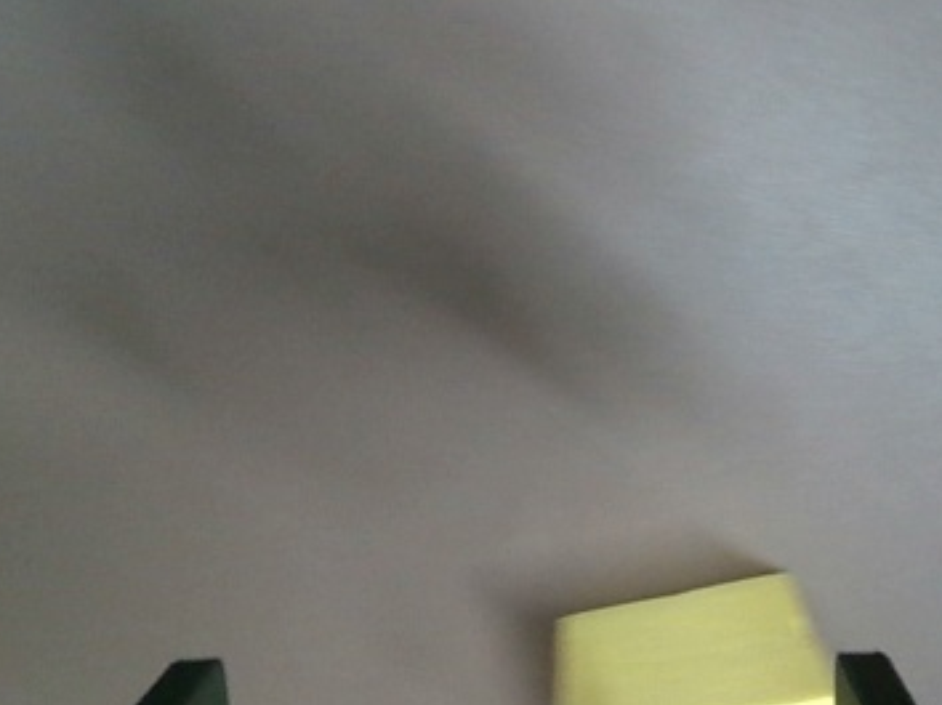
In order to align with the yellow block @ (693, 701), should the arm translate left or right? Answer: right
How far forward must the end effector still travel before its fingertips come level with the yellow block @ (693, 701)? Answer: about 0.062m
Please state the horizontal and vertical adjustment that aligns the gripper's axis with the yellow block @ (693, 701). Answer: right by 0.032m and down by 0.039m
